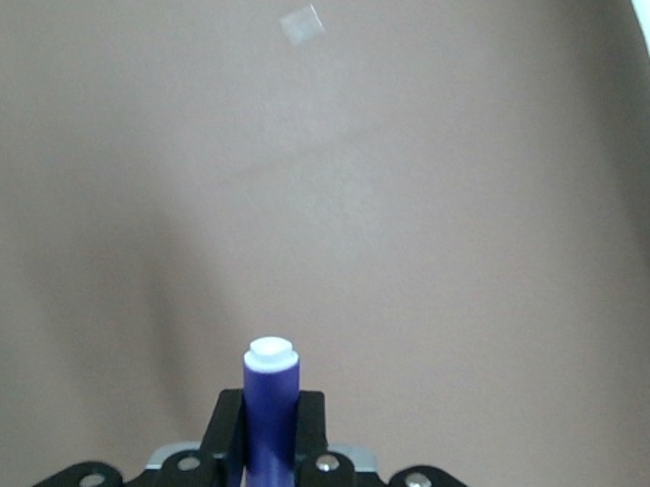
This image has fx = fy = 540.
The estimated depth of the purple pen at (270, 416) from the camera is 146 mm.
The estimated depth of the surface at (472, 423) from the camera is 472 mm.
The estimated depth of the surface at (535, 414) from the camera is 480 mm.
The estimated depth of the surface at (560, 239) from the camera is 467 mm.
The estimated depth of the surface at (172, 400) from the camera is 430 mm.
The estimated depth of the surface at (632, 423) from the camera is 494 mm.
